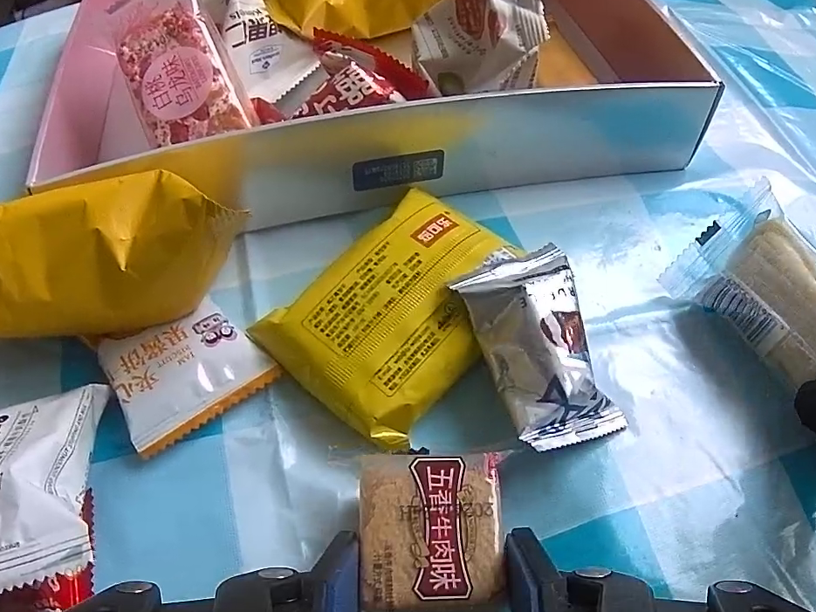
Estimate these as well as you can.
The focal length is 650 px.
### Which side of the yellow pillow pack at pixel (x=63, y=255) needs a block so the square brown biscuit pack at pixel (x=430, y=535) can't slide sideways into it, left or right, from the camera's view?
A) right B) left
A) right

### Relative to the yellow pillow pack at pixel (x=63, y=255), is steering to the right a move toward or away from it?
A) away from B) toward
A) away from

